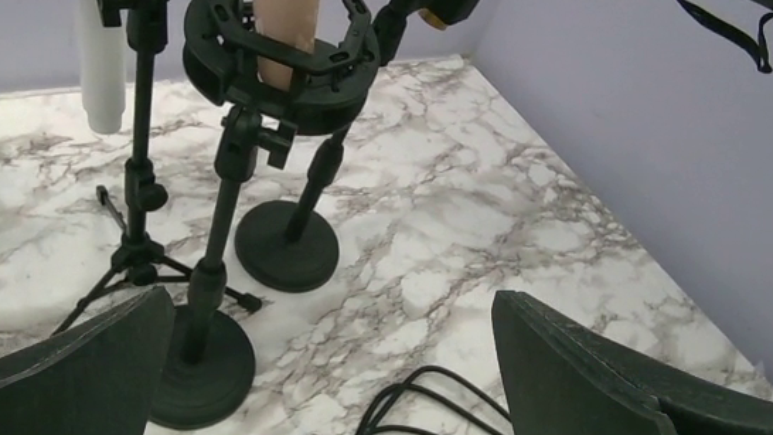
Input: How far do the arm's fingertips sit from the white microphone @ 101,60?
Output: 321 millimeters
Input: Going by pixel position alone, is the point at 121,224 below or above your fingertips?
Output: above
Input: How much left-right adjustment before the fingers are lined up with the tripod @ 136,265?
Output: 174 millimeters to the left
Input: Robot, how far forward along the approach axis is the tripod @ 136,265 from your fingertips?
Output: 189 millimeters
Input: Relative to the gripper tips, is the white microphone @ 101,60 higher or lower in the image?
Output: higher
